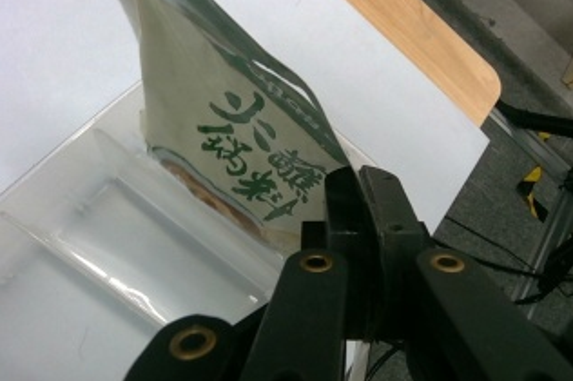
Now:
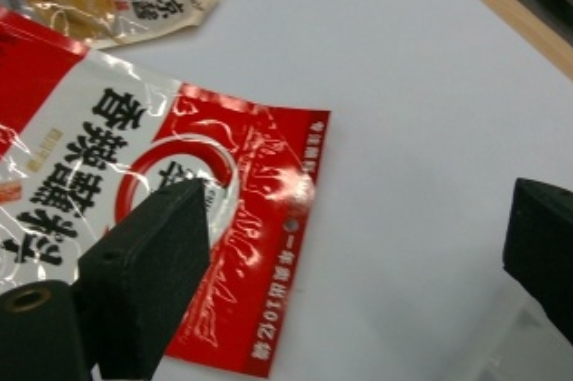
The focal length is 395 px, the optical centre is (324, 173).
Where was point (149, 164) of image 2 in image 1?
out of view
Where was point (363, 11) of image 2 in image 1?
out of view
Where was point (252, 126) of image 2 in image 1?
out of view
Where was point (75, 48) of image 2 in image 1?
out of view
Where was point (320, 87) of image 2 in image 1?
out of view
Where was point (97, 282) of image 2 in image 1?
on the gripper
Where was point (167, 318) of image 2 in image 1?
on the gripper
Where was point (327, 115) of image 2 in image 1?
out of view
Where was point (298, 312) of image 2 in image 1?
out of view
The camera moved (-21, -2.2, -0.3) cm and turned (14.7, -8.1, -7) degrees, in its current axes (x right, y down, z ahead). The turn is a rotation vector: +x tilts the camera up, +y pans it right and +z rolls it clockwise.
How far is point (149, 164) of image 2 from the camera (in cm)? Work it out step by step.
Match in image 1: out of view, so can't triangulate
Estimated depth ≈ 22.5 cm
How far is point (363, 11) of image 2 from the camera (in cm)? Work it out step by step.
Match in image 1: out of view, so can't triangulate
Estimated depth ≈ 34.5 cm
